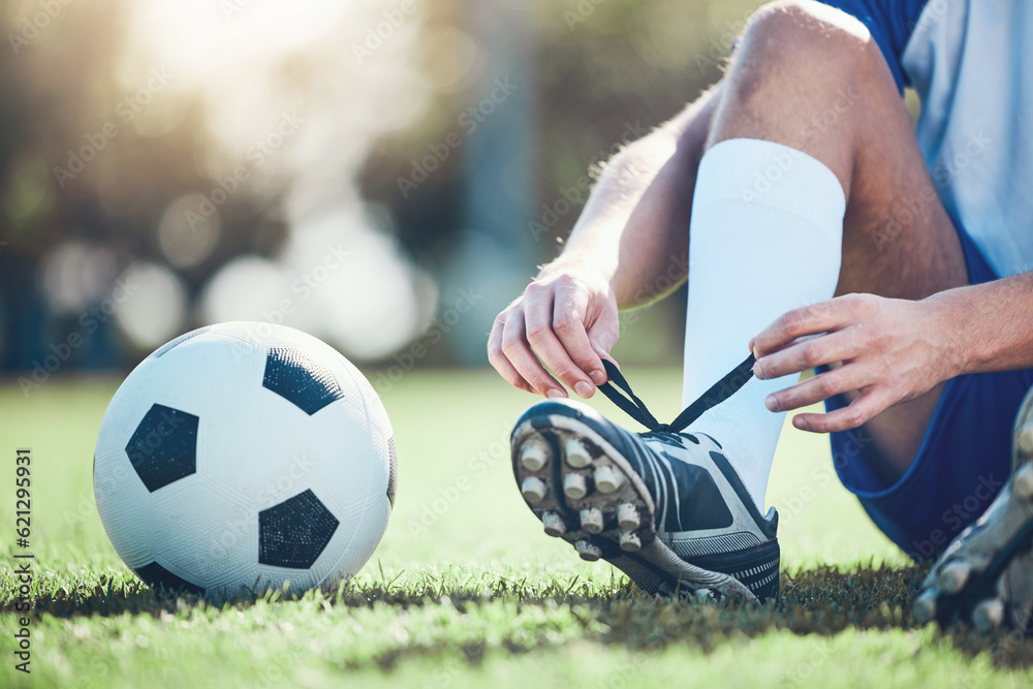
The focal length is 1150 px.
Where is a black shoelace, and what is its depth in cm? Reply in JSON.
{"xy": [688, 412], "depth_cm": 89.5}
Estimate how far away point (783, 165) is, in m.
0.932
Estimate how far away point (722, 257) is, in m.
0.926
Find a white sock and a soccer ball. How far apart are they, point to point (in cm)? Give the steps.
White sock: at (754, 281), depth ≈ 90.6 cm
Soccer ball: at (244, 463), depth ≈ 87.6 cm
Gap in the image plane ≈ 41.8 cm
Depth gap = 90.6 − 87.6 = 3.0 cm
Straight-line distance = √(gap in the image plane² + depth gap²) = √(41.8² + 3.0²) = 41.9 cm
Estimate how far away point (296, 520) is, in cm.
88.2
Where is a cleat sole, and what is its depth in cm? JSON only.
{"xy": [604, 504], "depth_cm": 77.9}
